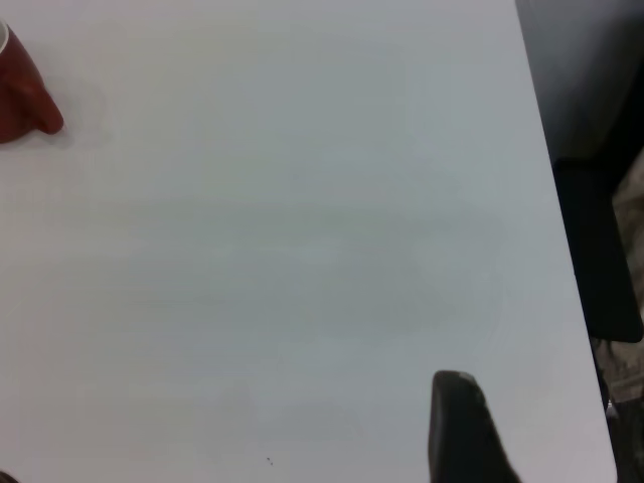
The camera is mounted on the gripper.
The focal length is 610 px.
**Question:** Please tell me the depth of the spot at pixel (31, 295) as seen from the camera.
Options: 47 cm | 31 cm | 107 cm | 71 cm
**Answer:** 47 cm

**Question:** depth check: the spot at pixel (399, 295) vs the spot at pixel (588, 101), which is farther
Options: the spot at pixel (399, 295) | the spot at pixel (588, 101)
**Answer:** the spot at pixel (588, 101)

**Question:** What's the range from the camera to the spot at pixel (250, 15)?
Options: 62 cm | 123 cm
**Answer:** 62 cm

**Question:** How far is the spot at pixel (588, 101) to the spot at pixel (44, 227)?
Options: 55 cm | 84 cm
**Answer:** 84 cm

